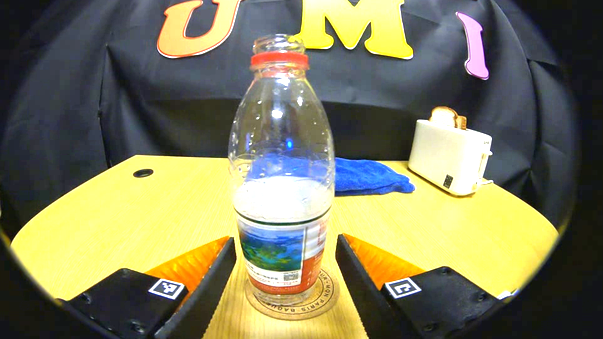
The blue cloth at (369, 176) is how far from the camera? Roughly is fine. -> It's about 36 cm away.
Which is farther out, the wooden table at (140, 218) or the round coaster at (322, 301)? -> the wooden table
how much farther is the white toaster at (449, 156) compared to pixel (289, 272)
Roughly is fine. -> It's 22 cm deeper.
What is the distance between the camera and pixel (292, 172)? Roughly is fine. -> The depth is 9 cm.
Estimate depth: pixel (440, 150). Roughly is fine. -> Its depth is about 35 cm.
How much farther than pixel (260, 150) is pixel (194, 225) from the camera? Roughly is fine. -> by 14 cm
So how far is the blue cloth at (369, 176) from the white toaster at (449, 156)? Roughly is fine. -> Around 18 cm, point to point.
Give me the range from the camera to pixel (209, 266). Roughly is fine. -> Estimated at 10 cm.
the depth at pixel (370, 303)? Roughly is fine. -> It's roughly 7 cm from the lens.
